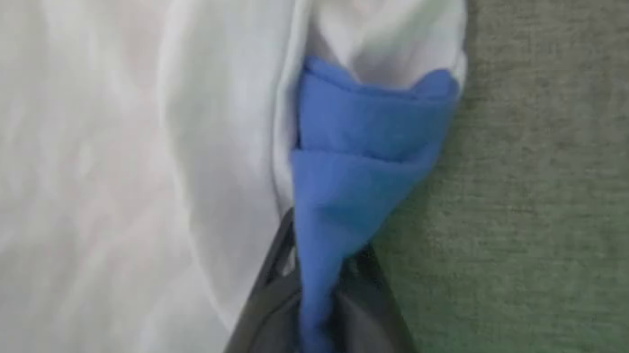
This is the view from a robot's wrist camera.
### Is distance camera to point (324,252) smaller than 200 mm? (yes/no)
Yes

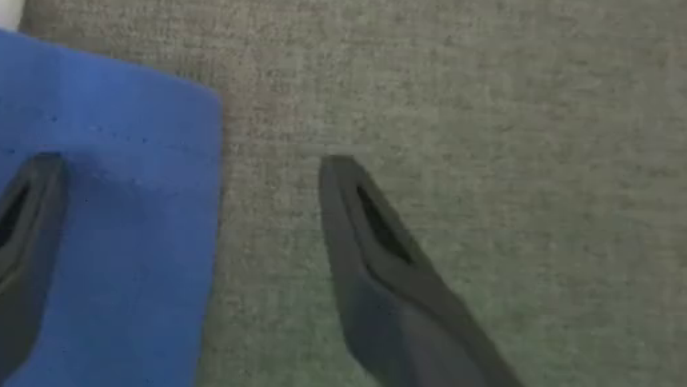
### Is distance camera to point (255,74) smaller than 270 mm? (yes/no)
Yes

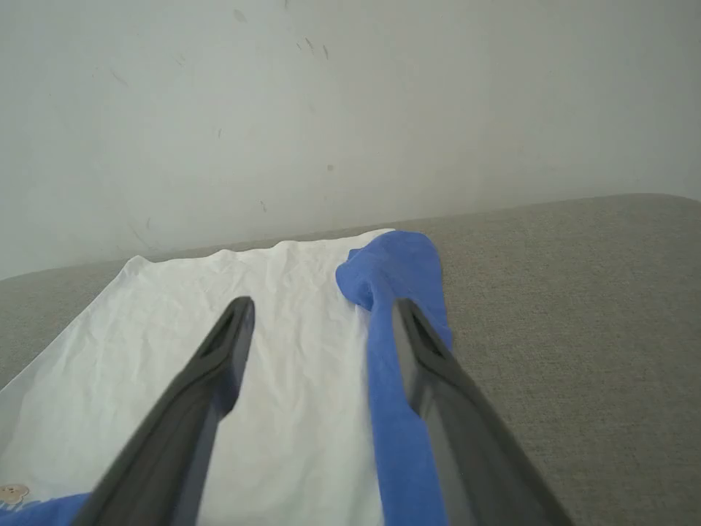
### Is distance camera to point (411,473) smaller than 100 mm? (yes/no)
No

